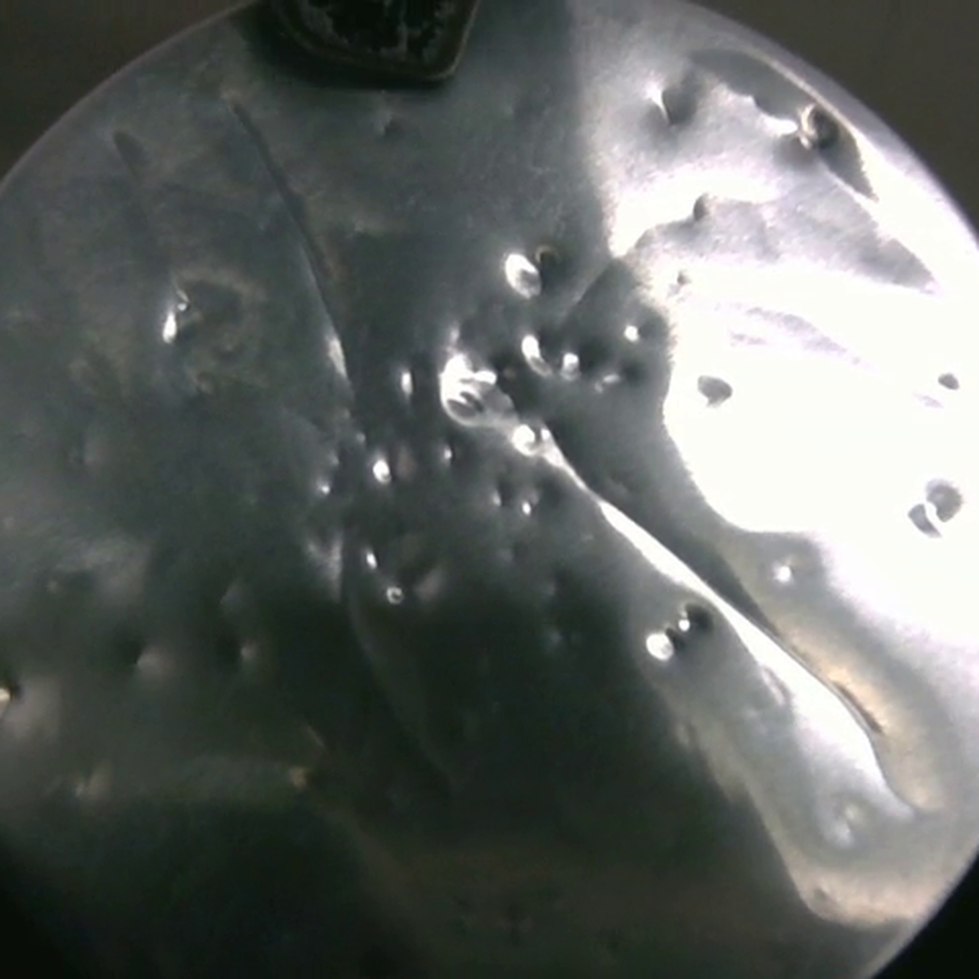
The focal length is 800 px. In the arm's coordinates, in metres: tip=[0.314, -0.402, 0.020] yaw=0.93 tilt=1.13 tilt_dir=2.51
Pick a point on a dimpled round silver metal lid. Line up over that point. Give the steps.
Dimpled round silver metal lid: pixel (470, 521)
Spot straight below the gripper: (470, 593)
Gap right in the picture ≈ 0.004 m
Gap up in the picture ≈ -0.008 m, ignoring height (the point only appears above the landing spot because of the viewpoint)
Picture right, in the arm's axes = (cos(yaw), sin(yaw)) = (cos(0.93), sin(0.93)) = (0.598, 0.802)
Picture up, in the arm's axes = (-sin(yaw), cos(yaw)) = (-0.802, 0.598)
Move = gap right · picture right + gap up · picture up = 0.004 · (0.598, 0.802) + (-0.008) · (-0.802, 0.598) = (0.009, -0.002) m
Target = tip + move = (0.314, -0.402) + (0.009, -0.002) = (0.323, -0.404) m
Distance to move = √(0.009² + (-0.002)²) = 0.009 m
Lined up before moving (within 0.02 m)? 0.009 < 0.02, so yes
